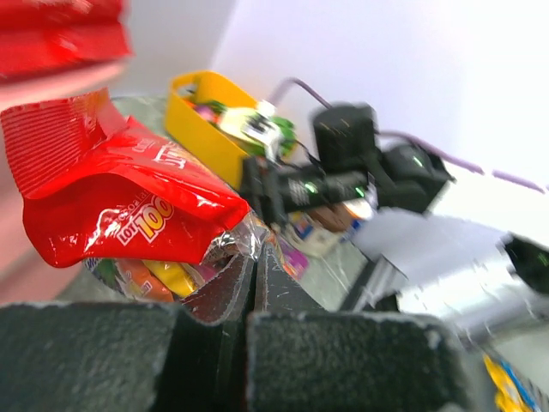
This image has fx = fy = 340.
Which sits closer to the camera, the held bag located at (111,193) or the spot at (532,96), in this frame?
Answer:
The held bag located at (111,193)
Which sits closer to the camera, the spot at (509,113) or the spot at (357,272), in this frame?
Answer:
The spot at (509,113)
Which sits closer to the camera, the spot at (304,85) or the spot at (94,204), in this frame?
Answer:
The spot at (94,204)
Which sits closer to the camera, the spot at (364,254) or the spot at (96,40), in this frame?
Answer:
The spot at (96,40)
Tell me how far it is between the spot at (532,96) and the held bag located at (111,193). Measure in metres.
Answer:
About 0.755 meters
Measure how far the spot at (96,40) and the spot at (364,254) are from each other. Measure in metres.
Answer:
About 0.795 meters
how far the spot at (357,272) from the spot at (304,85)
Measure in metres.
Answer:
About 0.487 meters
